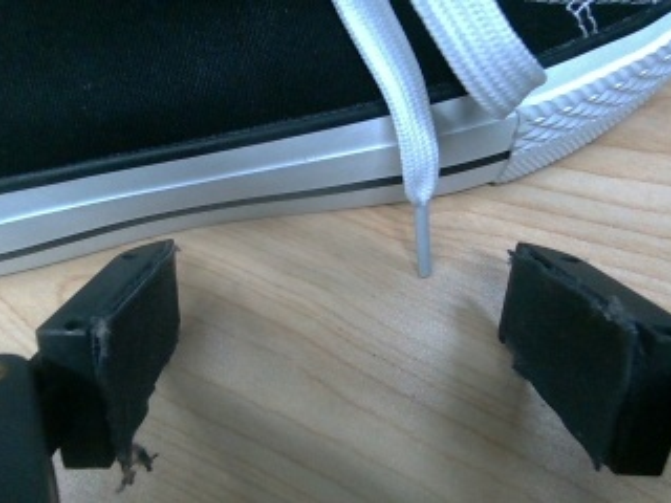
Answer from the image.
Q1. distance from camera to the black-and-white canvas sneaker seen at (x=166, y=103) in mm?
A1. That's 84 mm.

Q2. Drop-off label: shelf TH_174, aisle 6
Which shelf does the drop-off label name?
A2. The label names shelf TH_174.

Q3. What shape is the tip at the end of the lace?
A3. It is a thin, straight cylinder.

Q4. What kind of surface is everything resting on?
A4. Light wood with visible grain

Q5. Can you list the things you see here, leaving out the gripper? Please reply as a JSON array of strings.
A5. ["black and white sneaker", "white shoelace", "light wooden surface"]

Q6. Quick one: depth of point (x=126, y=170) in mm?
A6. The camera is 87 mm from point (x=126, y=170).

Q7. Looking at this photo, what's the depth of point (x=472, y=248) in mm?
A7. The depth is 119 mm.

